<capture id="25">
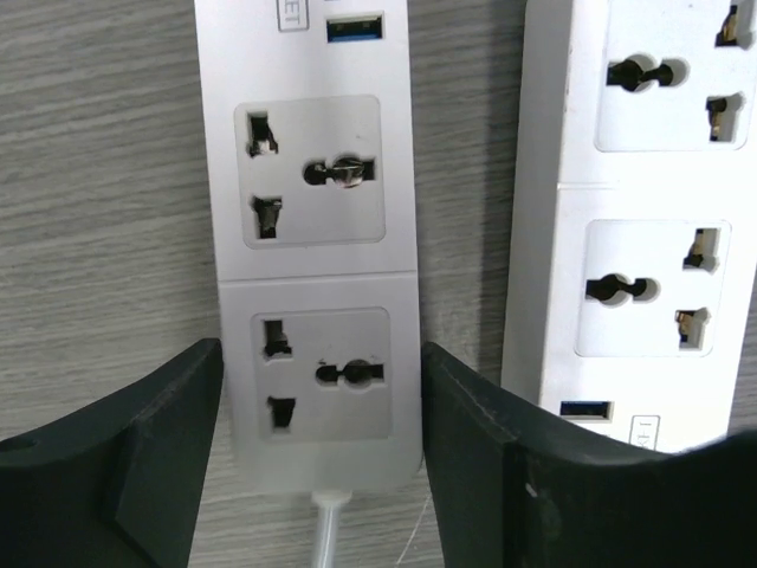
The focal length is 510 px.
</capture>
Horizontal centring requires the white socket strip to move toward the left.
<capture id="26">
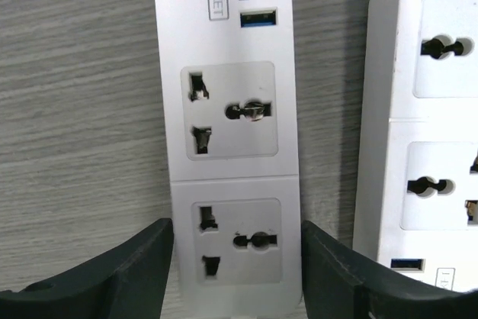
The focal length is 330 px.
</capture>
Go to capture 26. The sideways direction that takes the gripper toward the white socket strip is right.
